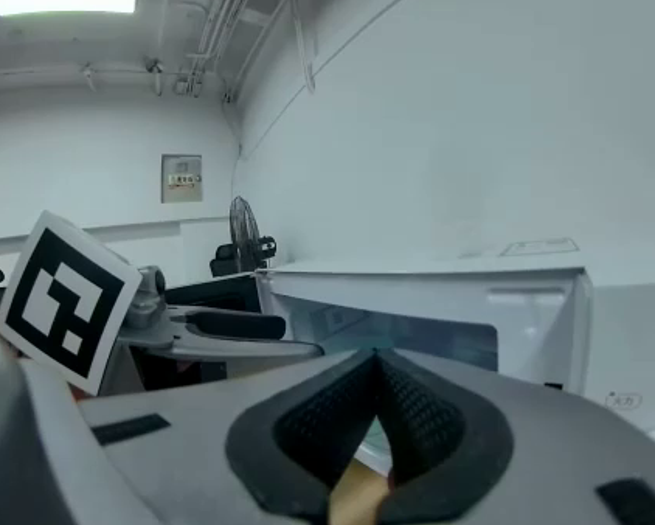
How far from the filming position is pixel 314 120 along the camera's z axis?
4.365 ft

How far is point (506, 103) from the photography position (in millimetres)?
473

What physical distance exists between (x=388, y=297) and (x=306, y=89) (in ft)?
5.590

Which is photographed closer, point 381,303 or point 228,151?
point 381,303

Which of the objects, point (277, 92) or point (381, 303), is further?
point (277, 92)

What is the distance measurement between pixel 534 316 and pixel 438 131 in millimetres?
843

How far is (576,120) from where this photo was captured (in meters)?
0.326

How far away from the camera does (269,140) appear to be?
6.311ft

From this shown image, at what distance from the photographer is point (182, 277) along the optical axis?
8.299 ft

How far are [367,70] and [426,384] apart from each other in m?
1.303

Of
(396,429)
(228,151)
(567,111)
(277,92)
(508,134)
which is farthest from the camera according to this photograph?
(228,151)

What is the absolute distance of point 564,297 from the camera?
2.80 inches

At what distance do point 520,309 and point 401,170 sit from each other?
899mm

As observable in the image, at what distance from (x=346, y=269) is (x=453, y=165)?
0.723m

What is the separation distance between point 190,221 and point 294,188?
1.580 metres

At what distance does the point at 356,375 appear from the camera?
3.59 inches

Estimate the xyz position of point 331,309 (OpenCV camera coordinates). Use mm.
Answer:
(6, 84, 418)

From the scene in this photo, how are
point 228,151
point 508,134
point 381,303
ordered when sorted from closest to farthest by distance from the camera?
point 381,303 < point 508,134 < point 228,151

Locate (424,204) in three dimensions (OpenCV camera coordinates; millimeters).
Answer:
(363, -218, 810)

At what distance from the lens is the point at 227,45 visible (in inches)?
72.90

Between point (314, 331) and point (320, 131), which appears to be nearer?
point (314, 331)

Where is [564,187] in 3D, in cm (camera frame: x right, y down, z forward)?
(62.8, -18.8, 40.6)

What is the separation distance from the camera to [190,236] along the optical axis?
2.539 metres
